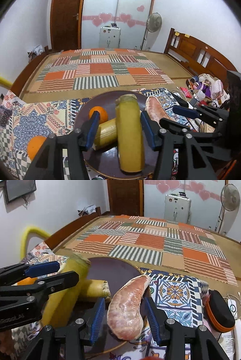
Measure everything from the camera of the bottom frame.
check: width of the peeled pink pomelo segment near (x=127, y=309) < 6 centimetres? yes
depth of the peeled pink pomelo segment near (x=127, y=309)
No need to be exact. ~13 centimetres
